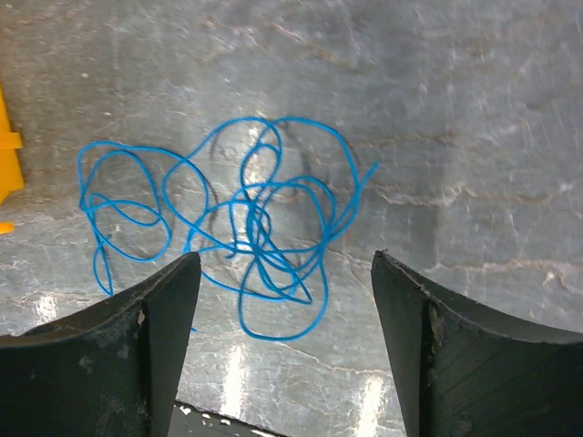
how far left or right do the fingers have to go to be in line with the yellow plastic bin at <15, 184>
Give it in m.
0.179 m to the left
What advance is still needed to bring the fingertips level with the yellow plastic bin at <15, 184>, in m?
about 0.088 m
